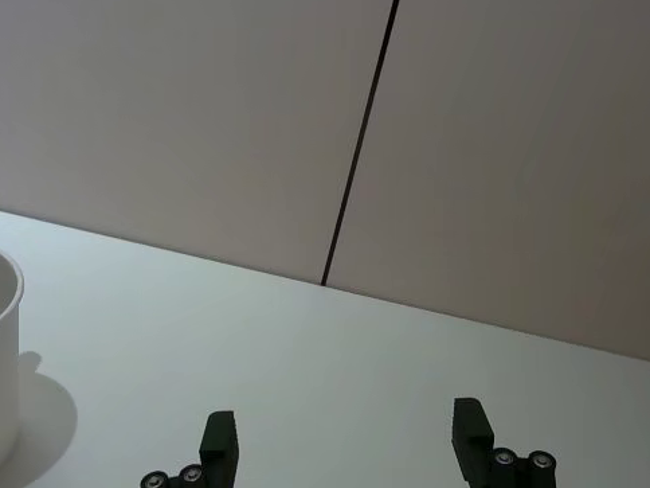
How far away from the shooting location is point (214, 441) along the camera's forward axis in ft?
0.501

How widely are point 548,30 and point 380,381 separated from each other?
0.856 feet

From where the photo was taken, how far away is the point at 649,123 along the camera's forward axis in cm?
35.1

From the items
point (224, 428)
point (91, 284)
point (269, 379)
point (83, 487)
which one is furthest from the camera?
point (91, 284)

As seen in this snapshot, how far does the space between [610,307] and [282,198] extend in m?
0.286

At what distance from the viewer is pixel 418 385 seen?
0.391m

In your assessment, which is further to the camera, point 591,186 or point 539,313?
point 539,313

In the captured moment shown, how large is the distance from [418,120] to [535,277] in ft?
0.543

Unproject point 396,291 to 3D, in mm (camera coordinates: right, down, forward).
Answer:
(62, 41, 458)

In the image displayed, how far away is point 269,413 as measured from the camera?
34.5cm

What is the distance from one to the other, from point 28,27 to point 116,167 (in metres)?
0.112

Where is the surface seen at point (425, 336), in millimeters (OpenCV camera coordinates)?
(83, 77, 436)

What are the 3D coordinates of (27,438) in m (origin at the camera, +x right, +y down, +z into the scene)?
(-0.169, 0.111, 0.296)

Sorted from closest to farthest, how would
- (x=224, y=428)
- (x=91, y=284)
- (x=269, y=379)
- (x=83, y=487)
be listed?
(x=224, y=428) → (x=83, y=487) → (x=269, y=379) → (x=91, y=284)

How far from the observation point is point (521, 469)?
0.142 meters

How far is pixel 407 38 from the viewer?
1.151ft

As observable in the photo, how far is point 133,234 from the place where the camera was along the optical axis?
0.463m

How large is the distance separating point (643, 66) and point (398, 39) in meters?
0.156

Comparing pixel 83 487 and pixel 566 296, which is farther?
pixel 566 296

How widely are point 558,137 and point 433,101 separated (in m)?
0.091

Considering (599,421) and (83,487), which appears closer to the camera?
(83,487)

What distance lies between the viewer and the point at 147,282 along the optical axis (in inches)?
16.69

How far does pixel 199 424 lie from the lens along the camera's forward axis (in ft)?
1.075
